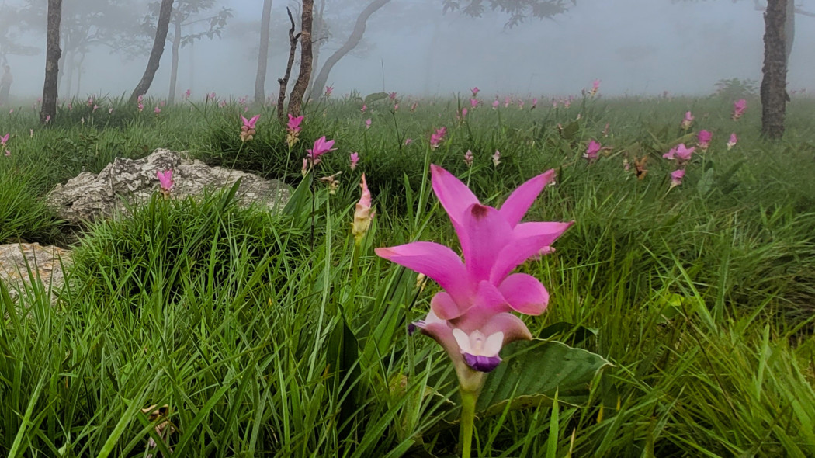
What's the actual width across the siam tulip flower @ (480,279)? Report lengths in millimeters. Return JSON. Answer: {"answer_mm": 108}
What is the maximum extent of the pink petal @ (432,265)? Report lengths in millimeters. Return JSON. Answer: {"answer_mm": 63}
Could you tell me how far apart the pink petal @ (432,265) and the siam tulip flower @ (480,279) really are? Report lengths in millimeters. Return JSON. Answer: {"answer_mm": 33}
